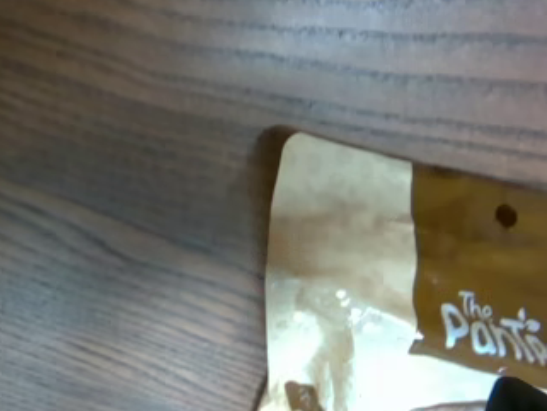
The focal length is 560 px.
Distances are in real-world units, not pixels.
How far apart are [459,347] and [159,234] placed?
9.9 centimetres

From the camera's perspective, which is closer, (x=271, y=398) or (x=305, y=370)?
(x=305, y=370)

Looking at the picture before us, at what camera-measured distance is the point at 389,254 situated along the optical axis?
0.170 meters

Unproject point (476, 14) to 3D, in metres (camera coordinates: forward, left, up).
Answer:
(0.182, -0.060, 0.058)

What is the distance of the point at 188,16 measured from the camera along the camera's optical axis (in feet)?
0.551

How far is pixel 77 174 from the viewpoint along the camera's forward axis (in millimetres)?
179

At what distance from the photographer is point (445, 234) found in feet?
0.596

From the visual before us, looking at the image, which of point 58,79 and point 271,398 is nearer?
point 58,79

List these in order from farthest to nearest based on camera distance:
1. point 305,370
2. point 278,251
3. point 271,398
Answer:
point 271,398
point 305,370
point 278,251

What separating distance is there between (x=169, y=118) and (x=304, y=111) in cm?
4.3

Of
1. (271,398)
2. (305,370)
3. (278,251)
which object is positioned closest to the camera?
(278,251)

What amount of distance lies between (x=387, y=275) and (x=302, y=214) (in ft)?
0.097

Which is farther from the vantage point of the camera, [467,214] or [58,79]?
[467,214]

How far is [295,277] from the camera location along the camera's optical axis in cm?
15.9

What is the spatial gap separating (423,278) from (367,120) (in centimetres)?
5.3

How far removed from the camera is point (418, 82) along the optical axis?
0.610ft

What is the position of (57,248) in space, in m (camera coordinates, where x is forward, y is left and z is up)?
(0.186, 0.076, -0.015)

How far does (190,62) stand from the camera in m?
0.173

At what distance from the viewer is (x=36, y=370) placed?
20.2 cm

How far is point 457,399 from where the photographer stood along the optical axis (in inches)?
7.37

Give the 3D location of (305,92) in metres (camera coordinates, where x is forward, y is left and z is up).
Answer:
(0.181, -0.009, 0.036)

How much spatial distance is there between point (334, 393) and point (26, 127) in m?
0.133
